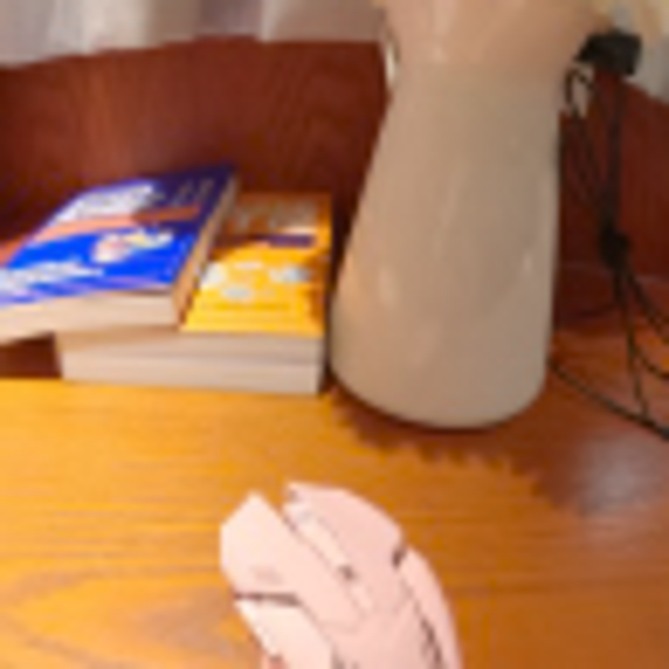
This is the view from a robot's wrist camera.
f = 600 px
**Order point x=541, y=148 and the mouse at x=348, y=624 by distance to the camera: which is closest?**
The mouse at x=348, y=624

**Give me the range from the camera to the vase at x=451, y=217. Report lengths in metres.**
Approx. 0.266 m

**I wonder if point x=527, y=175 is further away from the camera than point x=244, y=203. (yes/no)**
No

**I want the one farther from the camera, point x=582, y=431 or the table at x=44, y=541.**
Point x=582, y=431

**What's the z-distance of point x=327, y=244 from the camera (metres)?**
Approx. 0.402 m

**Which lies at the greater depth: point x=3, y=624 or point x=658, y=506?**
Point x=658, y=506

